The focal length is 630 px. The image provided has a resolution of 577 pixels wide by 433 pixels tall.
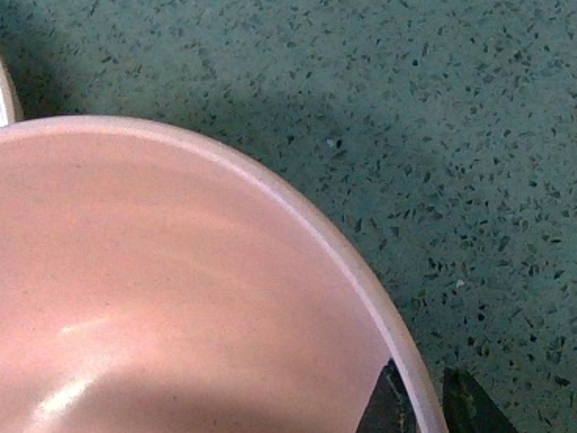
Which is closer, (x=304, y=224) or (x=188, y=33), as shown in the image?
(x=304, y=224)

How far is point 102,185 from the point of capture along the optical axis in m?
0.111

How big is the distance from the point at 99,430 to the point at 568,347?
0.105m

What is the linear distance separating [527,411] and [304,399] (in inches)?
1.97

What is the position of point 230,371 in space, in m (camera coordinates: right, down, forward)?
(-0.012, 0.032, 0.130)

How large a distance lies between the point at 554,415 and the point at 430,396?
0.065 meters

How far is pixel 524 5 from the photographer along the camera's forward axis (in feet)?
0.535

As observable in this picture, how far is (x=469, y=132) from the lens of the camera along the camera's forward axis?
0.511 feet

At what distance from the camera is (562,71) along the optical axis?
154mm

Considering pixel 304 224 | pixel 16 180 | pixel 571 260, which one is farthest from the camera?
pixel 571 260

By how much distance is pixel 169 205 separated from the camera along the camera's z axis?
4.37 inches

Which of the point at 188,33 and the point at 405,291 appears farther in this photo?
the point at 188,33

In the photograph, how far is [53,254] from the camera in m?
0.128

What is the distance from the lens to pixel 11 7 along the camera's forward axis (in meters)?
0.217

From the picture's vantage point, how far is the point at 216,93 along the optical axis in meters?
0.183

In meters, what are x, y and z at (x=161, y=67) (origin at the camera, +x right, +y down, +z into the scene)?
(-0.037, -0.044, 0.191)

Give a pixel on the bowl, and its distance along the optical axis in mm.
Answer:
(88, 360), 140 mm

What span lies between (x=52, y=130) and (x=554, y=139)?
0.112 m
